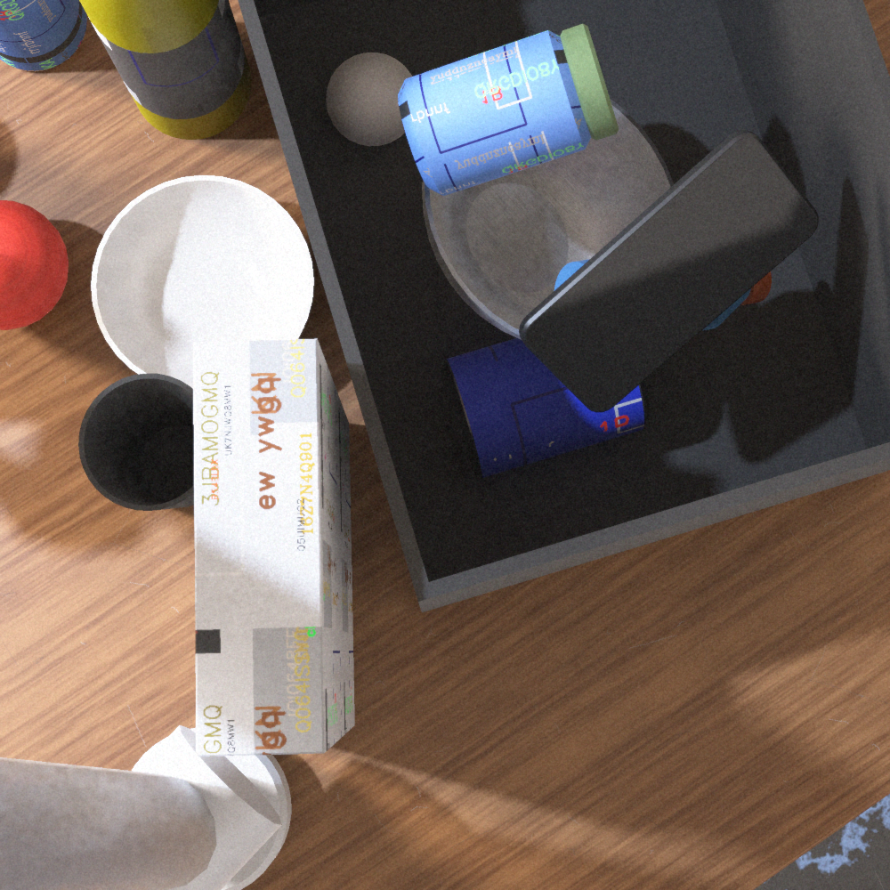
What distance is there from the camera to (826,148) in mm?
912

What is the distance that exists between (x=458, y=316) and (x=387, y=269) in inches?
2.12

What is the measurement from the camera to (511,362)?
94.0 centimetres

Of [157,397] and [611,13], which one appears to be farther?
[611,13]

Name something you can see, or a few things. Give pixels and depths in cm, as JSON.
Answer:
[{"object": "phone", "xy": [670, 272], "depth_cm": 84.5}, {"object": "jar", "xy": [506, 109], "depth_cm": 82.3}]

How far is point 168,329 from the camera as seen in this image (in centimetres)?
100.8

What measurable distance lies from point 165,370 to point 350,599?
0.587ft

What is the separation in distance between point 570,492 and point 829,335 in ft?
0.622

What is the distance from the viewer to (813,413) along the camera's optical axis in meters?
1.006

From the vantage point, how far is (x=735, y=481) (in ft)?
3.284

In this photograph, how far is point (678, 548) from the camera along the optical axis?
998 millimetres

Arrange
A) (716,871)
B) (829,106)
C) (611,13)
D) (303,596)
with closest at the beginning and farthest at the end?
(303,596) → (829,106) → (716,871) → (611,13)

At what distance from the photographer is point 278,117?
2.638 ft

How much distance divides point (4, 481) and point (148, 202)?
0.194 m

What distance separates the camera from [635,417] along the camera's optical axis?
948 millimetres

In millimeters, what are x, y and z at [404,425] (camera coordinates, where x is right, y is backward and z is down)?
(-25, -1004, -12)

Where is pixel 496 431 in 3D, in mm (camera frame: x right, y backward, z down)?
(29, -933, -8)

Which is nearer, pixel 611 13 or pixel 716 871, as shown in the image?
pixel 716 871
